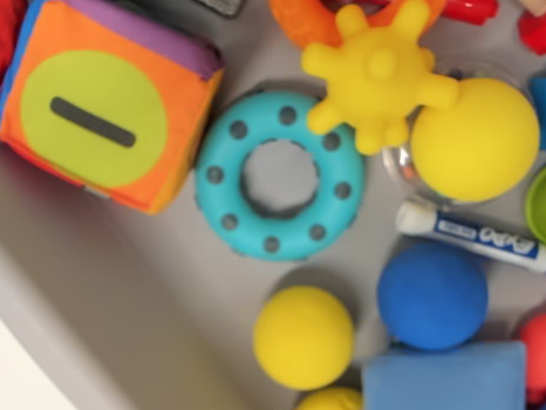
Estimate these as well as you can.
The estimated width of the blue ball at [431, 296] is 55 millimeters.
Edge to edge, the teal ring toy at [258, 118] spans 88 millimeters.
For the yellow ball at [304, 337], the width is 55 millimeters.
